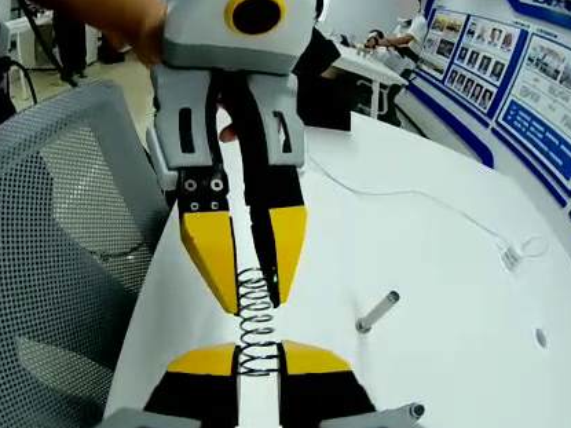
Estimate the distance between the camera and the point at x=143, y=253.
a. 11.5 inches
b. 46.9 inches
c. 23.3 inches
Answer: a.
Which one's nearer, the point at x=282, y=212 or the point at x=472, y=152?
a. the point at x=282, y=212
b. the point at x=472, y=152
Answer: a.
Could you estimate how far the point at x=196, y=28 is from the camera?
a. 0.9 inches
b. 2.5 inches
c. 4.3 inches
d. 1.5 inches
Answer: c.
